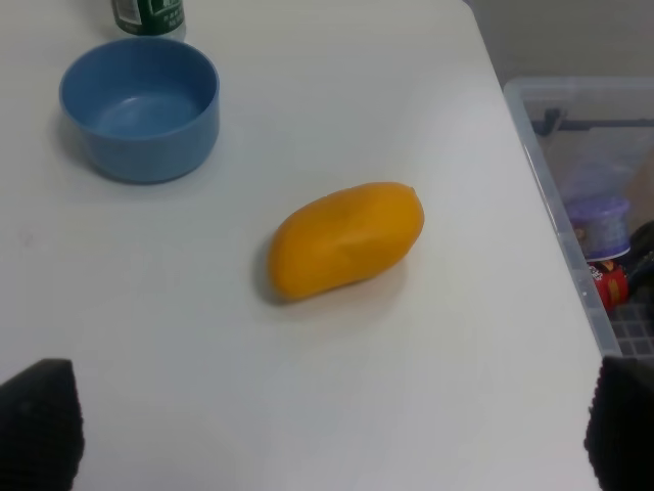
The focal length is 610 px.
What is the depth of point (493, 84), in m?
0.577
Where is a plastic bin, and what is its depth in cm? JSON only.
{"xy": [572, 134], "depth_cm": 62.3}
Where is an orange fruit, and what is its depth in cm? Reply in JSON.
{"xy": [345, 238], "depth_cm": 40.0}
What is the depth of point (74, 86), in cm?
46.3
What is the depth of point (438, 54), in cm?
59.9
